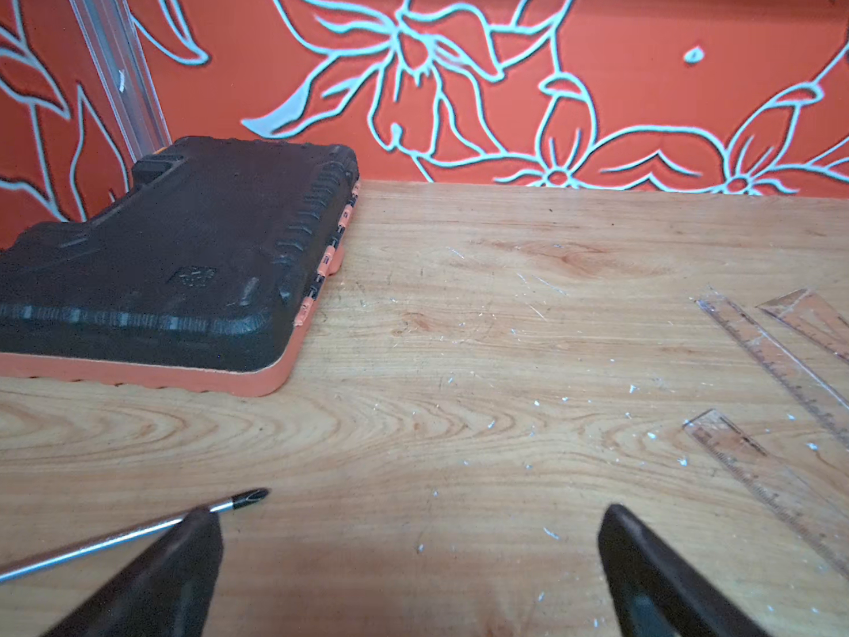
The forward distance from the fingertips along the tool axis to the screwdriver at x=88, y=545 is 44 mm.
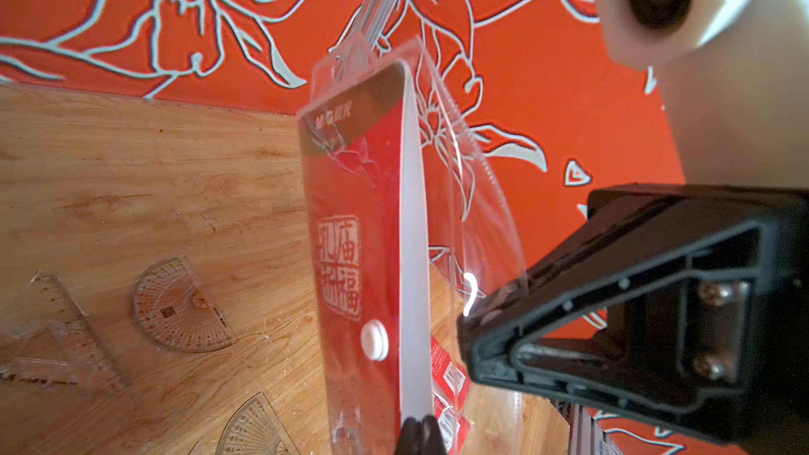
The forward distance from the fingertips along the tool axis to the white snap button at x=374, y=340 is 20 mm.
